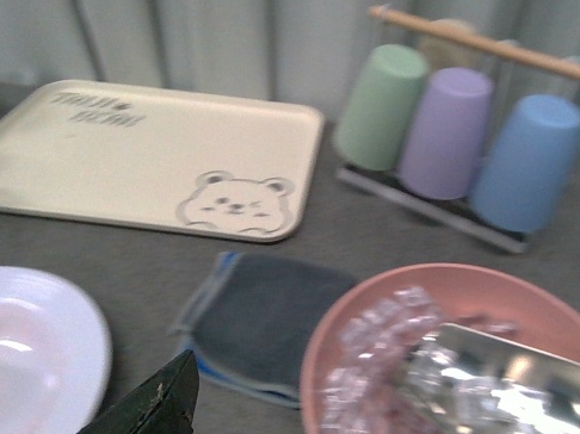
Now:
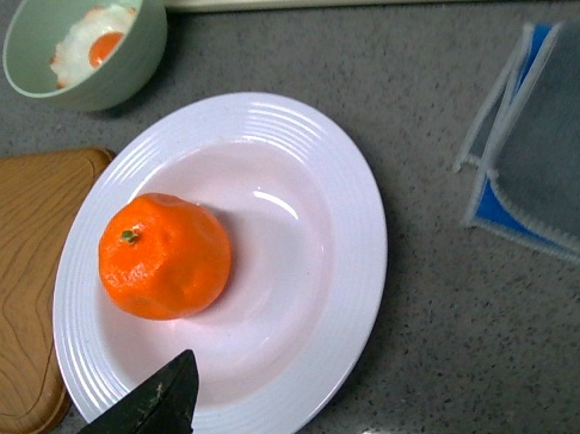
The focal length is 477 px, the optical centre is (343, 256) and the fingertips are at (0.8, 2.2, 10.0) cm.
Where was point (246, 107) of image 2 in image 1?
[5, 277]
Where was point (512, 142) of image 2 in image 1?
[208, 316]
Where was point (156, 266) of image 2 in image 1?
out of view
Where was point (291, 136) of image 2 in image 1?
[42, 299]
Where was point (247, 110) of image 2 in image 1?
[6, 279]
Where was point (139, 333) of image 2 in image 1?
out of view
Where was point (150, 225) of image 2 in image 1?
out of view
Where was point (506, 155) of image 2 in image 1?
[203, 324]
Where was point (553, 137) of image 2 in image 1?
[233, 315]
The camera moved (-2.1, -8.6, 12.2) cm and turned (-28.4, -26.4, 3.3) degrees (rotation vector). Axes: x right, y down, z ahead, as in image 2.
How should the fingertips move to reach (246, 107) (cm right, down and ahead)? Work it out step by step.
In image 1: (5, 277)
Lens distortion: small
Corrected for the turn = (5, 277) rotated by (28.4, 26.4, -3.3) degrees = (250, 53)
Shift in y = 53 - 107 = -54 px
Pixels from centre = 53 - 256 = -203 px
Depth = (focal length * move down - pixels from centre * move ahead) / shift = (477 * (-8.6) - (-203) * 12.2) / (-54) = (-4102.2 - (-2476.6)) / (-54) = -1625.6 / (-54) = 30.1 cm
Right of the camera = (x - centre x) * depth / focal length = (246 - 343) * 30.1 / 477 = -6.1 cm
Down from the camera = (y - centre y) * depth / focal length = (107 - 256) * 30.1 / 477 = -9.4 cm
Offset = (right, down, depth) - fingertips = (-6.1, -9.4, 30.1) - (0.8, 2.2, 10.0) = (-6.9, -11.6, 20.1) cm
If I closed now, would that point be between the fingertips? no
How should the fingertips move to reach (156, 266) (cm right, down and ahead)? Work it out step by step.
In image 1: out of view, so can't triangulate
Depth by eye ~ 24.8 cm
Right of the camera = (x - centre x) * depth / focal length = (156 - 343) * 24.8 / 477 = -9.7 cm
Down from the camera = (y - centre y) * depth / focal length = (266 - 256) * 24.8 / 477 = 0.5 cm
Offset = (right, down, depth) - fingertips = (-9.7, 0.5, 24.8) - (0.8, 2.2, 10.0) = (-10.5, -1.7, 14.8) cm
If I closed now, would that point be between the fingertips? no
